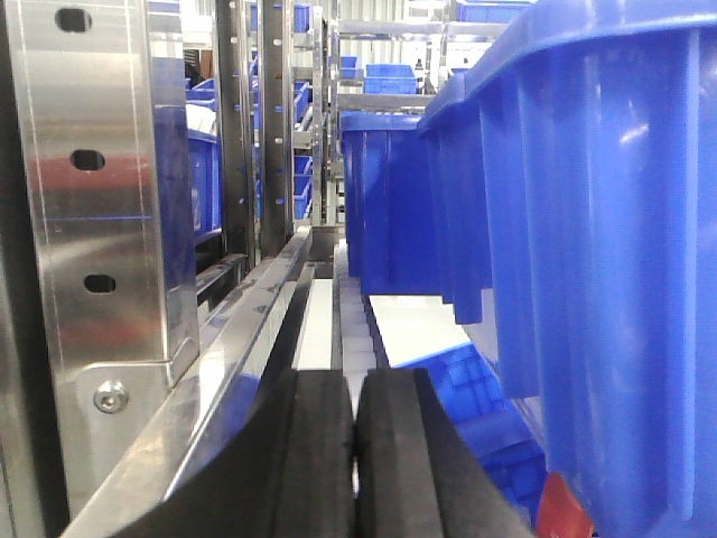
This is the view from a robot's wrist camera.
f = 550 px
the surface at 549,399 depth (from camera): 21.3 centimeters.
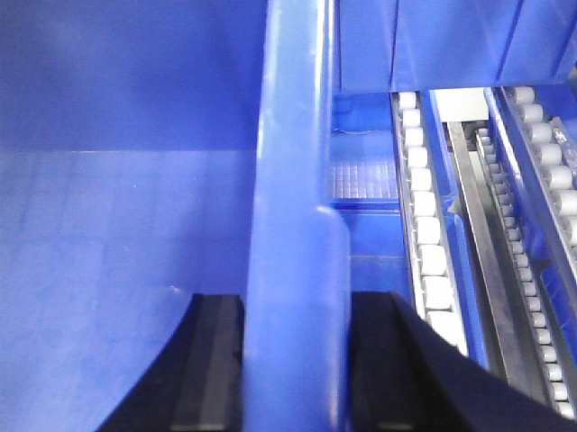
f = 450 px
the surface at 41,305 depth (from camera): 27.8 centimeters.
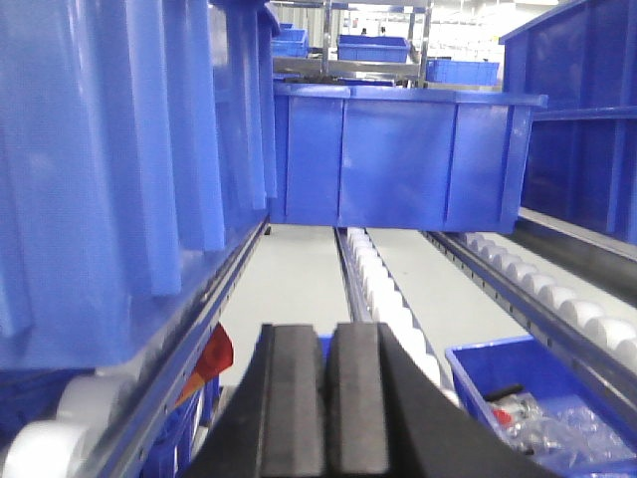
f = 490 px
the surface at 550,34 depth (from camera): 73.6 centimeters.
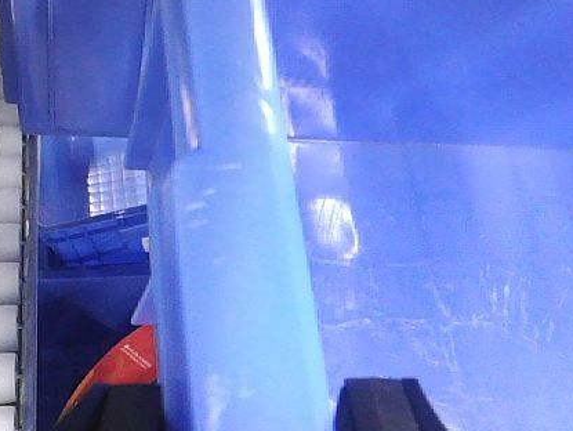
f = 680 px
the surface at 551,73 depth (from camera): 31.7 centimeters.
